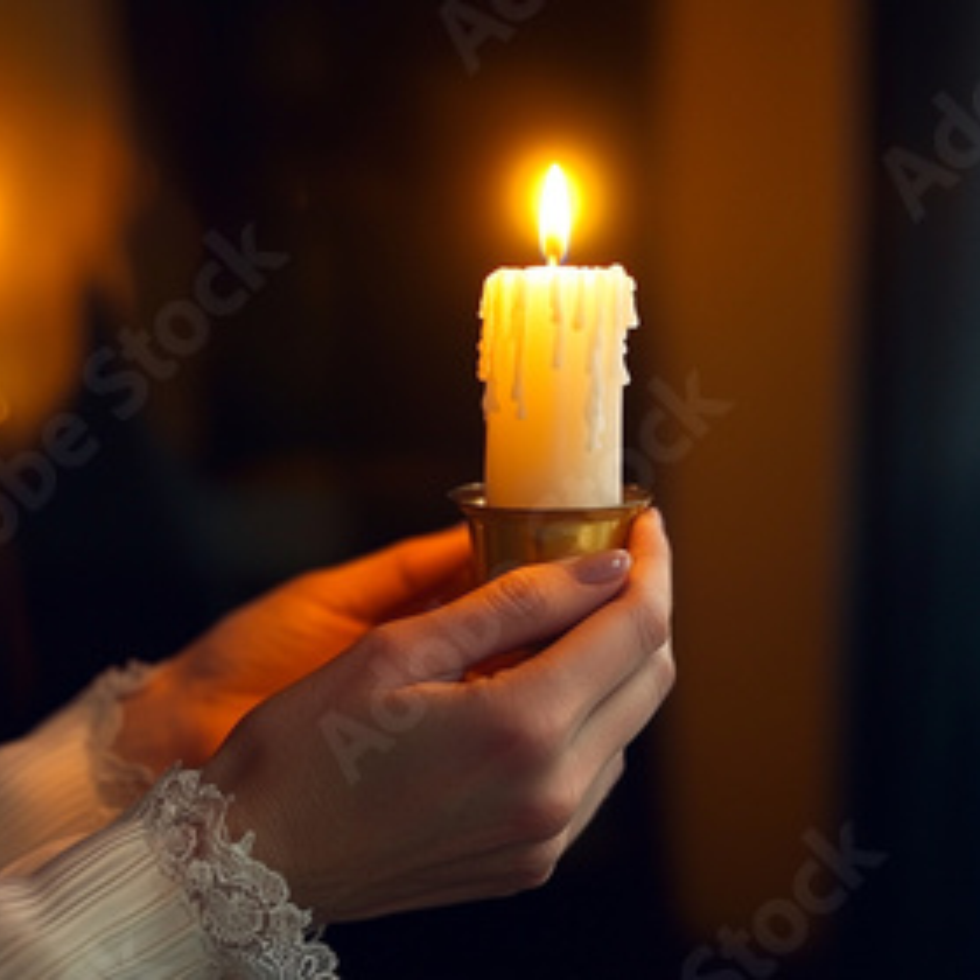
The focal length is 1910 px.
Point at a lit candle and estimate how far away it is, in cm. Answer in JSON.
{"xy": [554, 372], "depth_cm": 48.6}
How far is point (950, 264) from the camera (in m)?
0.672
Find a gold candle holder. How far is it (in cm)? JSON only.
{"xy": [544, 530], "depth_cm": 49.7}
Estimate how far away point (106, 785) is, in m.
0.696
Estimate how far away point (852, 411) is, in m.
0.709
